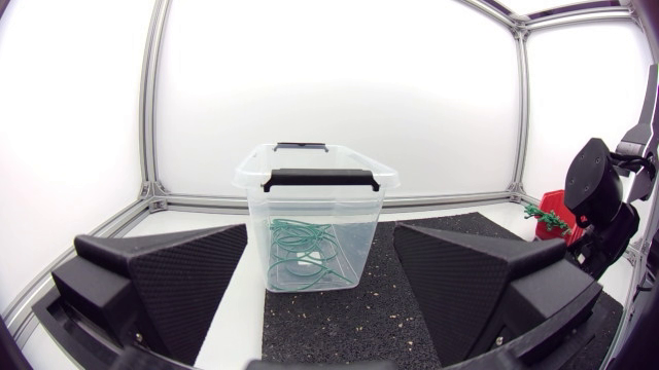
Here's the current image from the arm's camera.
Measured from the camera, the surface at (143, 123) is 494 millimetres away.
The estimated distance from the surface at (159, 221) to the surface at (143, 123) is 266 millimetres.
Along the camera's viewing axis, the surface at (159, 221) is 478 millimetres out.
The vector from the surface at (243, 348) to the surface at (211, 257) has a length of 212 millimetres.
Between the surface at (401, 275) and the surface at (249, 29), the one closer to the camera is the surface at (401, 275).
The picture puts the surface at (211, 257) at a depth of 73 millimetres.
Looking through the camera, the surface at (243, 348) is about 191 millimetres away.
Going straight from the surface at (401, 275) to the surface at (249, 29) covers 665 millimetres.
